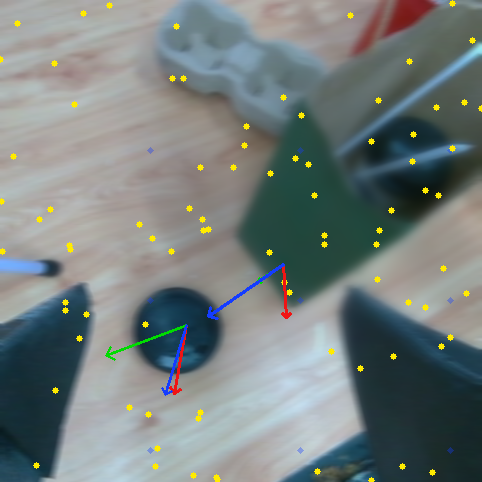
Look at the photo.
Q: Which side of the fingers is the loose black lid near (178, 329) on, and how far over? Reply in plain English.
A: About 44 mm left, I think.
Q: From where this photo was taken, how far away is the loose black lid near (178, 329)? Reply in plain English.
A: I'd say 467 mm.
